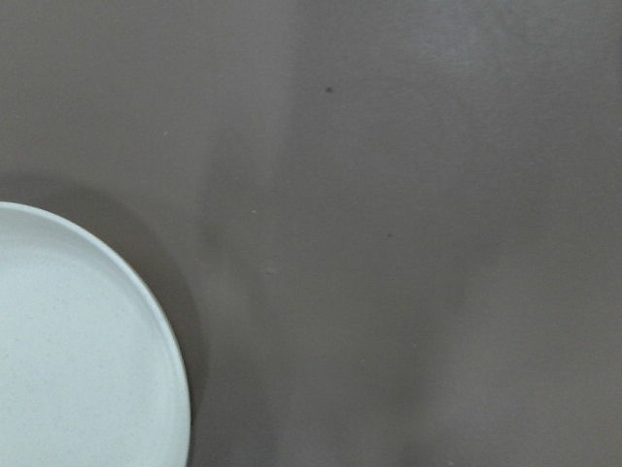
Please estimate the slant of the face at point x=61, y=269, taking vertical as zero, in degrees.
~84°

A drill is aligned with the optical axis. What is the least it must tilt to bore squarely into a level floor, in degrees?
~9°

